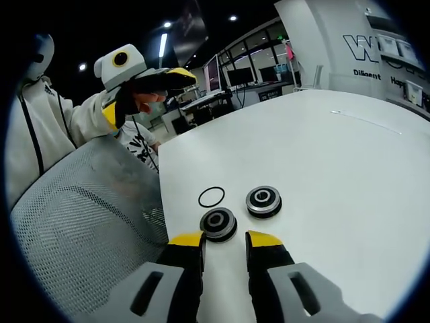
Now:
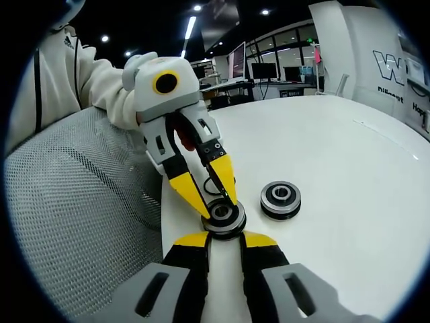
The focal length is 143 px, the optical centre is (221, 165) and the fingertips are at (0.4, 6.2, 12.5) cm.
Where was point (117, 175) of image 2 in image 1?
[122, 204]
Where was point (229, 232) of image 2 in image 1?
[223, 235]
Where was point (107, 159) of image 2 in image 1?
[112, 192]
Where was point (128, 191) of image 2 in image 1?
[134, 216]
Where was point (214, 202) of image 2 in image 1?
[209, 212]
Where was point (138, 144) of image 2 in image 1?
[135, 172]
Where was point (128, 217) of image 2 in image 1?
[137, 239]
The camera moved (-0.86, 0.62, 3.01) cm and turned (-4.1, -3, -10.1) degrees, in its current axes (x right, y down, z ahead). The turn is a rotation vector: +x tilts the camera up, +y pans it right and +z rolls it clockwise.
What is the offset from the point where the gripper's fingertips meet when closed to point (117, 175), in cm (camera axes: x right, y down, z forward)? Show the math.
Match in image 1: (122, 204)
Lens distortion: too large to triangulate
Estimated depth ~ 16.4 cm
Right of the camera ~ -14.7 cm
Down from the camera ~ 1.4 cm
Offset = (right, down, depth) - fingertips = (-14.7, 1.4, 16.4) - (0.4, 6.2, 12.5) = (-15.1, -4.8, 3.9) cm
Is that point where the fingertips would close? no
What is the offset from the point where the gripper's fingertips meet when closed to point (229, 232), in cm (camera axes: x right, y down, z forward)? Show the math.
Match in image 1: (223, 235)
Lens distortion: small
With the camera's turn undone = (223, 235) rotated by (4.1, 3, 10.1) degrees = (219, 223)
Parallax in x = 219 - 229 = -10 px
Pixels from centre = 219 - 221 = -2 px
Depth = (focal length * move right - pixels from centre * move ahead) / parallax = (143 * (-0.86) - (-2) * 3.01) / (-10) = (-122.98 - (-6.02)) / (-10) = -116.96 / (-10) = 11.7 cm
Right of the camera ~ 0.8 cm
Down from the camera ~ 5.9 cm
Offset = (right, down, depth) - fingertips = (0.8, 5.9, 11.7) - (0.4, 6.2, 12.5) = (0.4, -0.3, -0.8) cm
Is that point where the fingertips would close? yes
